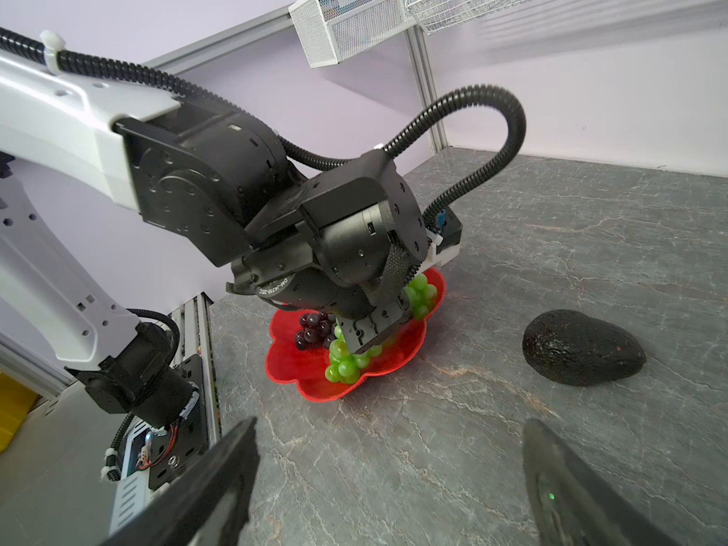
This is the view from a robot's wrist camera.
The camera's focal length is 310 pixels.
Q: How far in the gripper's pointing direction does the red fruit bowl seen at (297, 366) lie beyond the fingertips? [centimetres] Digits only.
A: 23.2
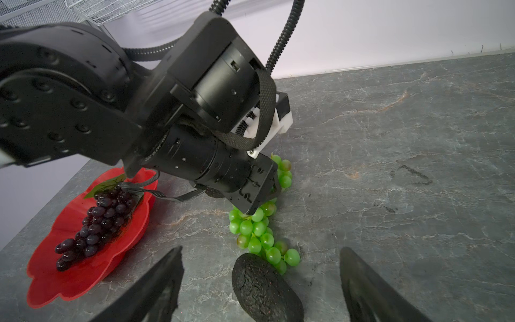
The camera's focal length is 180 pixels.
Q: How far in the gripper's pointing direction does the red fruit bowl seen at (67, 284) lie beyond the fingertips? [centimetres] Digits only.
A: 11.8
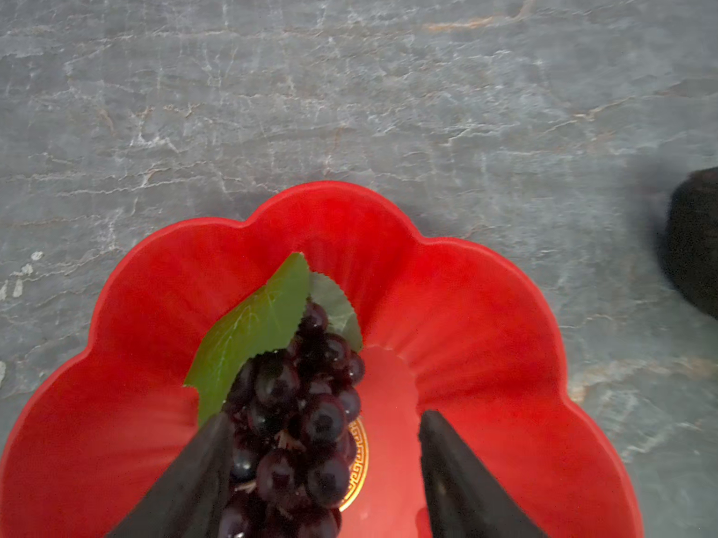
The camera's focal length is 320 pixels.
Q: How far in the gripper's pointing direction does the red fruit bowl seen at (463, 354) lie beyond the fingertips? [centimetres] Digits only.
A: 6.4
